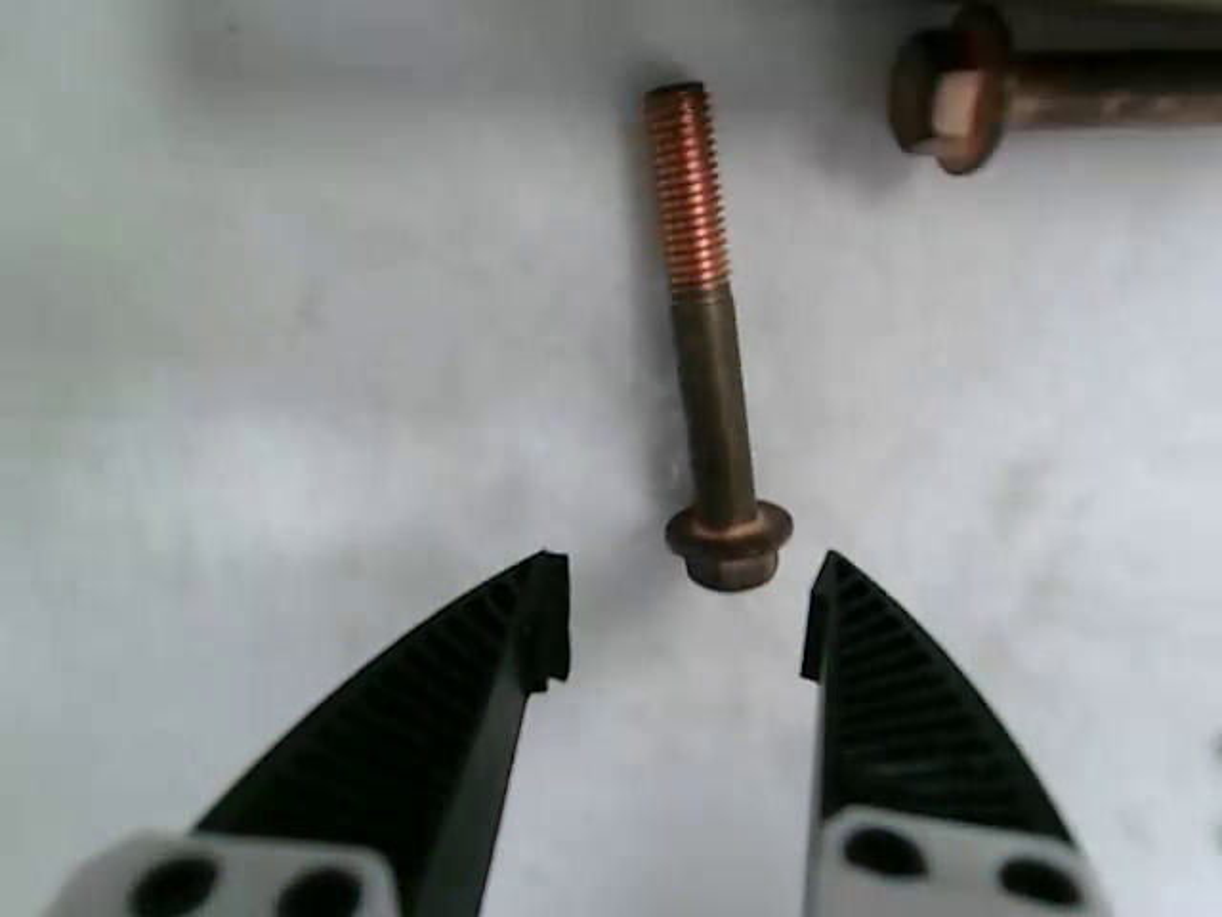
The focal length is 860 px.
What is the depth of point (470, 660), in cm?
10.9
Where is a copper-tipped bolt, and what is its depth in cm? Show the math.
Pixel: (711, 344)
Opposite edges: (707, 95), (731, 591)
Size in the image = sqrt((731 - 707)^2 + (591 - 95)^2) = 497 px
Real size: about 7.9 cm
Depth = focal length * real size / size in the image = 860 * 7.9 / 497 = 13.7 cm
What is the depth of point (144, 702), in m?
0.169
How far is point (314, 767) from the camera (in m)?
0.090
